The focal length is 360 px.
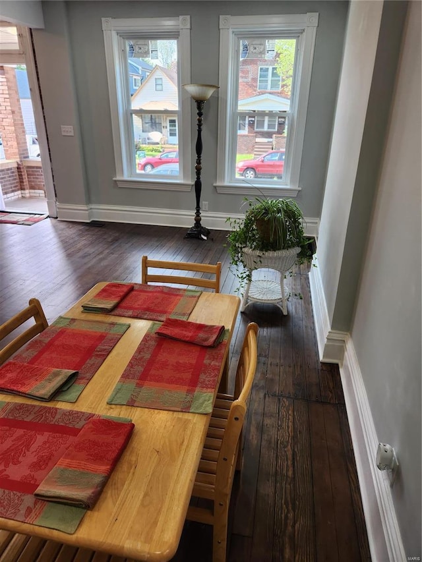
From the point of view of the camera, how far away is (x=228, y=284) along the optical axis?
131 inches

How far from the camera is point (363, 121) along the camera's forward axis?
6.12ft

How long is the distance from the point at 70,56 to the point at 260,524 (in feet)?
16.6

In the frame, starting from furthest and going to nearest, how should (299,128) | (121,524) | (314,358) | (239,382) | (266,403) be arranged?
(299,128)
(314,358)
(266,403)
(239,382)
(121,524)

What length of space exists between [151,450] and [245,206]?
13.6 ft

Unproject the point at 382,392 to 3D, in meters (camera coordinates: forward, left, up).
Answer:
(1.47, -0.70, -0.45)

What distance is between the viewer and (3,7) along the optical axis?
3.70 meters

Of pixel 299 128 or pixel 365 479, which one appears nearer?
pixel 365 479

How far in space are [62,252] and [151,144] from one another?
1.89 meters

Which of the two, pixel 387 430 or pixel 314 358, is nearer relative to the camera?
pixel 387 430

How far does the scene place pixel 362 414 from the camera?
1.67 metres

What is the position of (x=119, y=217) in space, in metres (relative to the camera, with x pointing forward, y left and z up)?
(5.14, 1.29, 0.90)

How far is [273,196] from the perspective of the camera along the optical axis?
15.2 feet

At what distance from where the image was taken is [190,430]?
0.92 metres

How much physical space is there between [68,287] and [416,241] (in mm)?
2804

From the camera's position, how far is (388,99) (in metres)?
1.74

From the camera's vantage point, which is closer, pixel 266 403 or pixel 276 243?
pixel 266 403

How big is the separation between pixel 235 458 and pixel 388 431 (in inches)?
23.4

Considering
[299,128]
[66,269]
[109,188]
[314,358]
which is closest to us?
[314,358]

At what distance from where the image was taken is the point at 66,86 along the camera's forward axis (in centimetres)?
446

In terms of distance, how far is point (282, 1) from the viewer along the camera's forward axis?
12.5ft

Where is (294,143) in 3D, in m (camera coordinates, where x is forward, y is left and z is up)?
(4.34, -1.00, 1.65)

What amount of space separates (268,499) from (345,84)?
3.06 metres
